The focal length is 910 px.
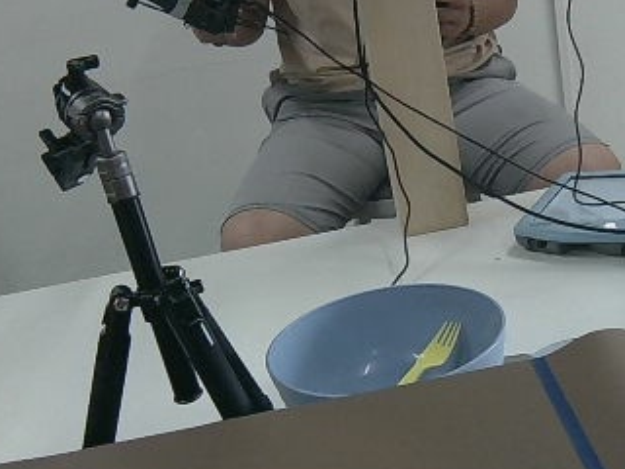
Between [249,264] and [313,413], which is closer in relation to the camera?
[313,413]

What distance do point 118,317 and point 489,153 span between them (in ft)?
2.899

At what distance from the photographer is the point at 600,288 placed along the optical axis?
0.937 metres

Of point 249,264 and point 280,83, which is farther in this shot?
point 280,83

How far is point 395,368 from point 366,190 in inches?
29.45

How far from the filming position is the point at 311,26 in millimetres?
1606

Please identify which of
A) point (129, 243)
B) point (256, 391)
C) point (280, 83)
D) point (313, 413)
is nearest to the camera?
point (313, 413)

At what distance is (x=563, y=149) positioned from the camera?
53.09 inches

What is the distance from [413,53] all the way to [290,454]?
694 mm

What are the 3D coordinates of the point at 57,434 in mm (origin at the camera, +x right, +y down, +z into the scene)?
(-245, 194, 900)

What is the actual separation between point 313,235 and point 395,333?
19.80 inches

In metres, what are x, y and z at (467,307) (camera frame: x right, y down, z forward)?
(0.133, 0.063, 0.772)

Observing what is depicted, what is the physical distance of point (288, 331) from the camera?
77.7 cm

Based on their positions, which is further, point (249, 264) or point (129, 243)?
point (249, 264)

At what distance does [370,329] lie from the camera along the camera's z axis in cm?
80.4

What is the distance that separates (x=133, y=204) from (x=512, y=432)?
1.016 feet

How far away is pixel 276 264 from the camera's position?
3.978ft

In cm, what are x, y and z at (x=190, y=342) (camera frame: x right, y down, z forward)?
(-8.9, 8.0, 67.4)

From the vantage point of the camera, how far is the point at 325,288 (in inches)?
43.43

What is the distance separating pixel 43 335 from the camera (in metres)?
1.159

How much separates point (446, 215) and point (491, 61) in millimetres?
531

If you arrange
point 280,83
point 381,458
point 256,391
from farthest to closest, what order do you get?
1. point 280,83
2. point 256,391
3. point 381,458

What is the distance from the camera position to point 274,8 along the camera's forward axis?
1677mm
